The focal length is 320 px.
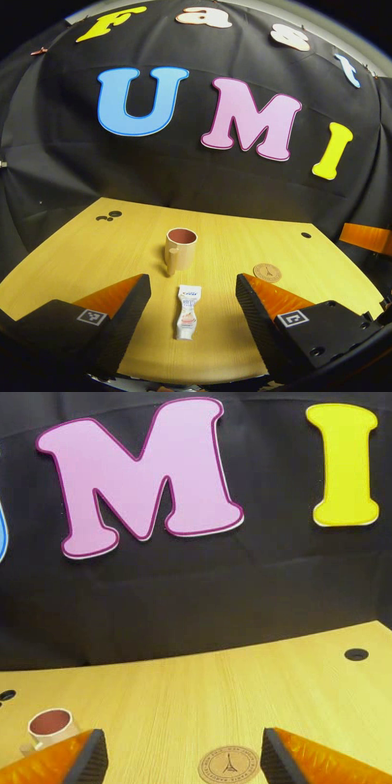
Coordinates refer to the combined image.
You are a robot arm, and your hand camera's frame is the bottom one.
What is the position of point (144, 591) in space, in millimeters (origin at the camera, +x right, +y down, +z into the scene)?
(-108, 7, 653)

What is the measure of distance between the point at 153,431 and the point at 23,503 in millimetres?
299

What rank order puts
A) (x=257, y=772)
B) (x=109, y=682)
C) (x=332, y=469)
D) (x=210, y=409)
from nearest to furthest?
(x=257, y=772)
(x=210, y=409)
(x=332, y=469)
(x=109, y=682)

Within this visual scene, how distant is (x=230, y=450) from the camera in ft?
1.80

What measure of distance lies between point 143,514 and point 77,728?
0.44 metres

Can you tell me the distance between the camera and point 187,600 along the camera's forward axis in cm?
67.2

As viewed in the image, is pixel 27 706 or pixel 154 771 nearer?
pixel 154 771

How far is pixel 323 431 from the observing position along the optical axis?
538 mm

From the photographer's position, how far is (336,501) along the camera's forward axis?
0.60m

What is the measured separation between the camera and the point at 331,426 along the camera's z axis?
53.3 cm

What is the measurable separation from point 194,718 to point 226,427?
24.17 inches

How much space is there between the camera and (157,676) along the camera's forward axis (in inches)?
26.52

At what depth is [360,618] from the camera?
72.5 cm

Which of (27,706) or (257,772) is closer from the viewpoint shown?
(257,772)

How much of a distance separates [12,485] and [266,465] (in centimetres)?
50.6

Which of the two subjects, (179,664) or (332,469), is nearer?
(332,469)

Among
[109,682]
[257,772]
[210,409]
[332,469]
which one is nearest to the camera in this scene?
[257,772]

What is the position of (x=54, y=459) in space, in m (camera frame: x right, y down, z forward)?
(-0.261, -0.281, 0.502)

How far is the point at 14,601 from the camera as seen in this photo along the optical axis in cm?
63.3

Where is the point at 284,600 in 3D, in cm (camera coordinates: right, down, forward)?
(20.3, 3.1, 69.0)

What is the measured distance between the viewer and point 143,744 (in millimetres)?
449

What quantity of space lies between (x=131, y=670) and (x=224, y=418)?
66.7cm
